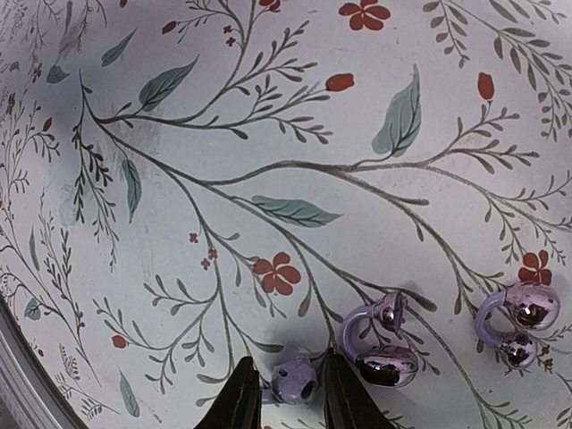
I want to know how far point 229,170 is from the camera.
It's 10.4 cm away.
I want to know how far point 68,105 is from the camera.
It's 13.3 cm away.
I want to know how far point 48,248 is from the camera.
It's 13.9 cm away.
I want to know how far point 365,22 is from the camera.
It's 8.9 cm away.
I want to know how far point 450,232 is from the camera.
It's 8.4 cm away.
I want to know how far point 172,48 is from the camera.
It's 11.1 cm away.
